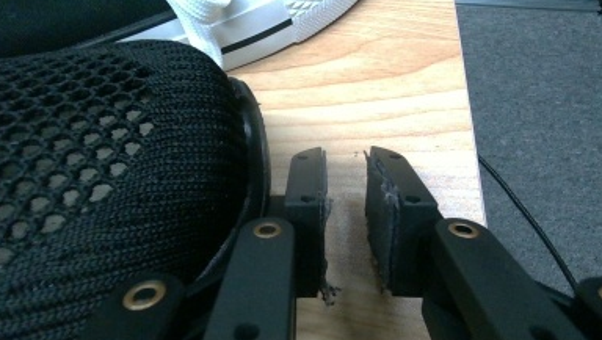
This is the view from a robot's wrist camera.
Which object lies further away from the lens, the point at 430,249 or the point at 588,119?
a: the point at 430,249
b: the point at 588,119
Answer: b: the point at 588,119
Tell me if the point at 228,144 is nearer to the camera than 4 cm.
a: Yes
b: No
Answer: b: No
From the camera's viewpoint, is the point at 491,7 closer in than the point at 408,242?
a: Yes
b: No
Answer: b: No
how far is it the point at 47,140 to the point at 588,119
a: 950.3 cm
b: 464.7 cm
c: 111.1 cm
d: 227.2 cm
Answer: c: 111.1 cm
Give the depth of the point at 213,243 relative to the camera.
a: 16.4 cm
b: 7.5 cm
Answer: b: 7.5 cm
